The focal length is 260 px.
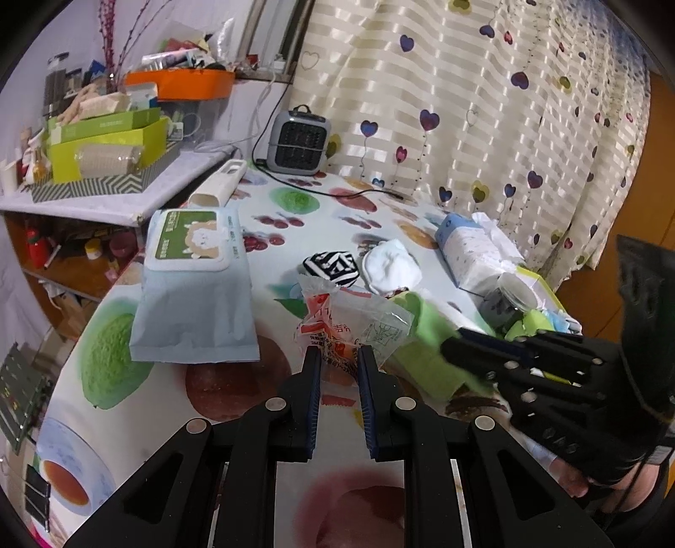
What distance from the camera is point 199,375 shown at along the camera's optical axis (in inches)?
6.58

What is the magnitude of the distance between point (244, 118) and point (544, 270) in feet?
4.37

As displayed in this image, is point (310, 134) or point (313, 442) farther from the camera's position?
point (310, 134)

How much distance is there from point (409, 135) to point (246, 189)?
1.616ft

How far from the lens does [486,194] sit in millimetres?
718

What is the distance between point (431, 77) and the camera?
19.69 inches

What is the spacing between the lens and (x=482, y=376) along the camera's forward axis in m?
0.13

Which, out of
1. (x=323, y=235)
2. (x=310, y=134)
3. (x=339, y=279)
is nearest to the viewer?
(x=339, y=279)

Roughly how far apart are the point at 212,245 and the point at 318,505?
0.20 m

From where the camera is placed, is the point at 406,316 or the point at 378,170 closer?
the point at 406,316

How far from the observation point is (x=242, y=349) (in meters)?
0.16

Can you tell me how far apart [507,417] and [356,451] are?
172 mm

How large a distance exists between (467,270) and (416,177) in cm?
49.7

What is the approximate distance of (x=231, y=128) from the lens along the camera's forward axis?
0.62 metres

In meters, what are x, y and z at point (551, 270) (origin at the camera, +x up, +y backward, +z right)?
(0.072, -0.877, 0.968)

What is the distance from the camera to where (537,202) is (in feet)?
2.36

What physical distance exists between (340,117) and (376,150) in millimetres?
131

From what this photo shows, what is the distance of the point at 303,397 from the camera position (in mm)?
85

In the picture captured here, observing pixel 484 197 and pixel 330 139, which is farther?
pixel 484 197

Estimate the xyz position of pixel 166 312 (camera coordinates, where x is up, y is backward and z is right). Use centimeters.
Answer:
(-1.6, -14.2, -11.0)

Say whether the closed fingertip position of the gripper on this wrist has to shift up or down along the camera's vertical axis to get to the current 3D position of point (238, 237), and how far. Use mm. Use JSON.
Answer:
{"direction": "up", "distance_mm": 77}

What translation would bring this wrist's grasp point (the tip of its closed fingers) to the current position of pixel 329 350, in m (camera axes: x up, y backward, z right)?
(0.005, 0.010, -0.003)

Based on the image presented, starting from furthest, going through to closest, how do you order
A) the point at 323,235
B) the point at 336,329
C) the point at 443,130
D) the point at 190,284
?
the point at 443,130, the point at 323,235, the point at 190,284, the point at 336,329

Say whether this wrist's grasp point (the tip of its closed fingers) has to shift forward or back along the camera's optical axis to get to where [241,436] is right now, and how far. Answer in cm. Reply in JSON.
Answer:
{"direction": "back", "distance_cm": 6.9}

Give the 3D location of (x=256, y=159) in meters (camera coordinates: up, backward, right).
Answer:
(0.286, -0.517, -0.181)

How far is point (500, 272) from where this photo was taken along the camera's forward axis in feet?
1.05

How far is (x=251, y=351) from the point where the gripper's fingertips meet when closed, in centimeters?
6.5
